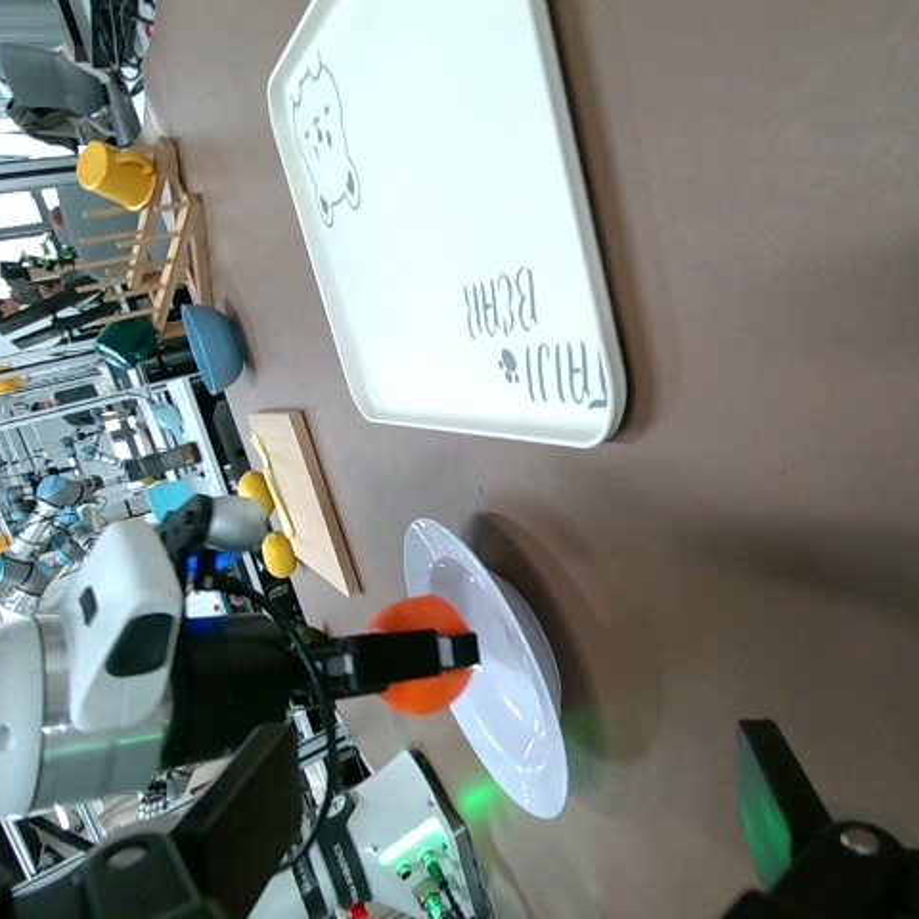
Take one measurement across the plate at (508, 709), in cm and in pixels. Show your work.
Physical size ≈ 19.7 cm
Edge pixels: (444, 527), (552, 816)
Size in the image = sqrt((552 - 444)^2 + (816 - 527)^2) = 309 px
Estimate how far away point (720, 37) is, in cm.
22.5
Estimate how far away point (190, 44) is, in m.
0.779
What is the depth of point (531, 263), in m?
0.349
